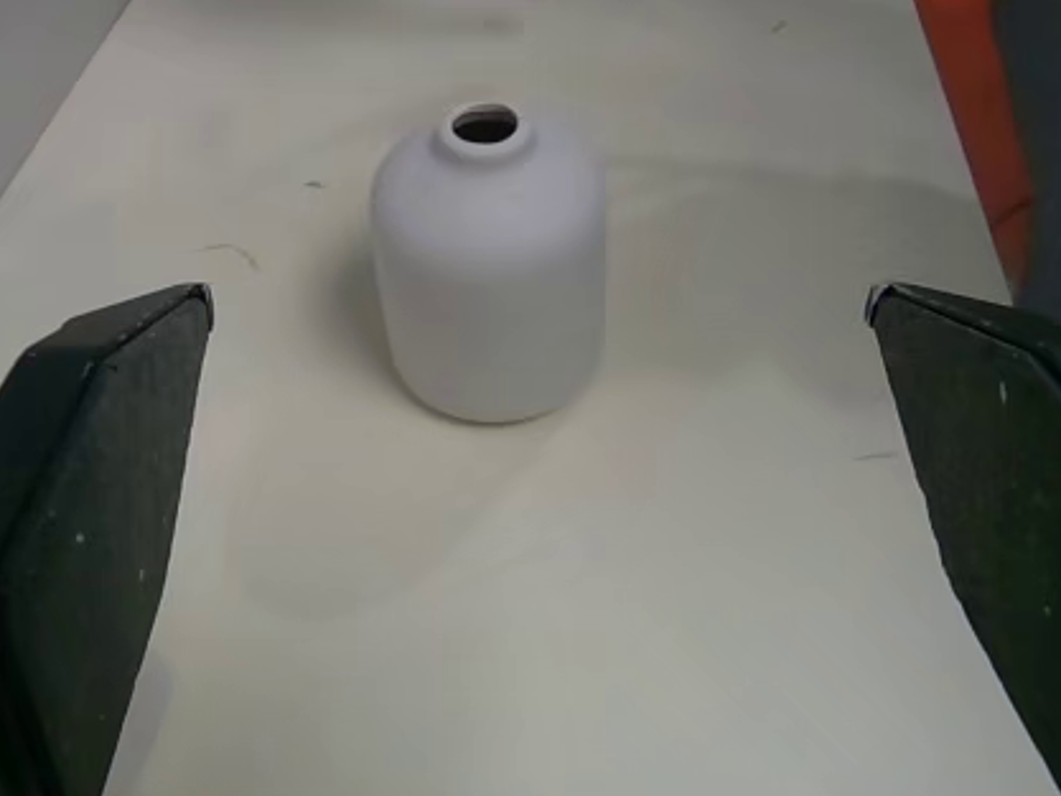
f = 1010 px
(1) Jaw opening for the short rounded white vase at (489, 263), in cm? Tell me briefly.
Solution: It's about 6.2 centimeters across.
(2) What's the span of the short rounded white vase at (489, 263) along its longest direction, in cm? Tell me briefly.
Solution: Roughly 9.3 centimeters.
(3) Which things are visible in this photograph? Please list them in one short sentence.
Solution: The photograph shows a pale vase-like vessel, a light-coloured surface, two dark gripper fingers, and an orange-red area at the upper right.
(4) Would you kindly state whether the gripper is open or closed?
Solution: The gripper is open.
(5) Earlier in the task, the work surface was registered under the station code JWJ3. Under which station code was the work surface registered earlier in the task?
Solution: Station code JWJ3.
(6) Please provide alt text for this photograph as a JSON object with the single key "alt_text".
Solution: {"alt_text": "A pale, rounded vessel with a narrow round opening stands on a light surface between two dark gripper fingers."}
